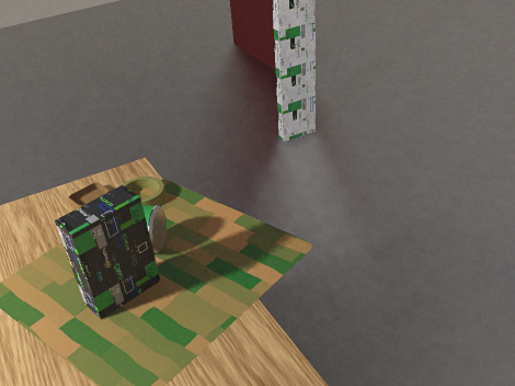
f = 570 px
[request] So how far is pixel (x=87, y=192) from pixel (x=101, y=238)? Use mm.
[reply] 389 millimeters
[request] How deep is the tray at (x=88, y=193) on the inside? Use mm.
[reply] 15 millimeters
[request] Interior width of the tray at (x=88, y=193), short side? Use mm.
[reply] 52 millimeters
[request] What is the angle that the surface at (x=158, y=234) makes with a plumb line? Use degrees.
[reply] 0 deg
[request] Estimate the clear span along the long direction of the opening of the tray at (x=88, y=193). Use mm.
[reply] 69 millimeters
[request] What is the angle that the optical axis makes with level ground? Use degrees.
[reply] 35 deg
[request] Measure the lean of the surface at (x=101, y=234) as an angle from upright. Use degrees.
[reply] 0 deg
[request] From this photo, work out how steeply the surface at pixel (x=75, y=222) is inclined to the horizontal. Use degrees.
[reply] 0 deg
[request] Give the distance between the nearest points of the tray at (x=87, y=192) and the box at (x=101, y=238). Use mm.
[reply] 233 millimeters
